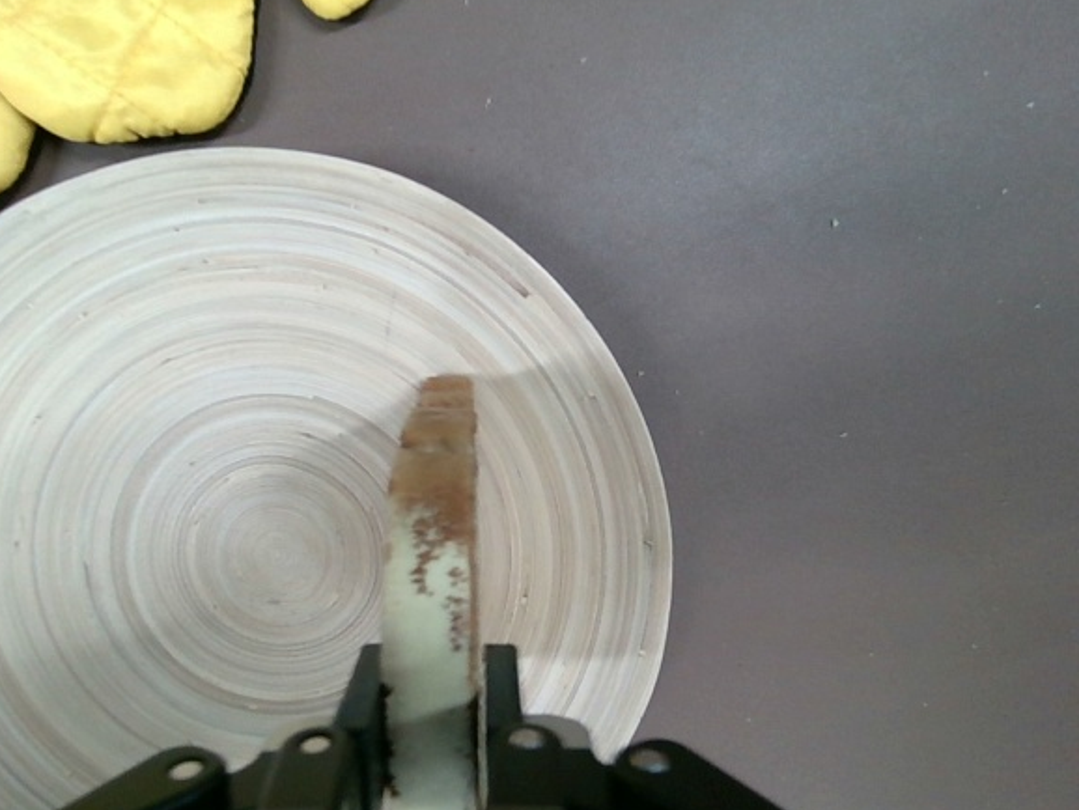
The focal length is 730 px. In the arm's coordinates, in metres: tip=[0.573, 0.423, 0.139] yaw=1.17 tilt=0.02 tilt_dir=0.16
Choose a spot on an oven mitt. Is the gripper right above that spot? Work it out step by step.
Oven mitt: at (105, 55)
Where the gripper would land: (438, 683)
Offset right in the image ≈ -0.116 m
Offset up in the image ≈ 0.176 m
Image right, in the arm's axes = (cos(yaw), sin(yaw)) = (cos(1.17), sin(1.17)) = (0.390, 0.921)
Image up, in the arm's axes = (-sin(yaw), cos(yaw)) = (-0.921, 0.390)
Move = offset right × image right + offset up × image up = -0.116 × (0.390, 0.921) + 0.176 × (-0.921, 0.390) = (-0.207, -0.038) m
New position = tip + move = (0.573, 0.423) + (-0.207, -0.038) = (0.366, 0.385) m
Distance to move = √((-0.207)² + (-0.038)²) = 0.210 m
Lined up (within 0.02 m)? 0.210 ≥ 0.02, so no
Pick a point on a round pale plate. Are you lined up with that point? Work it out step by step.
Round pale plate: at (152, 381)
Where the gripper would land: (438, 683)
Offset right in the image ≈ -0.109 m
Offset up in the image ≈ 0.062 m
Image right, in the arm's axes = (cos(yaw), sin(yaw)) = (cos(1.17), sin(1.17)) = (0.390, 0.921)
Image up, in the arm's axes = (-sin(yaw), cos(yaw)) = (-0.921, 0.390)
Move = offset right × image right + offset up × image up = -0.109 × (0.390, 0.921) + 0.062 × (-0.921, 0.390) = (-0.100, -0.076) m
New position = tip + move = (0.573, 0.423) + (-0.100, -0.076) = (0.473, 0.347) m
Distance to move = √((-0.100)² + (-0.076)²) = 0.126 m
Lined up (within 0.02 m)? 0.126 ≥ 0.02, so no
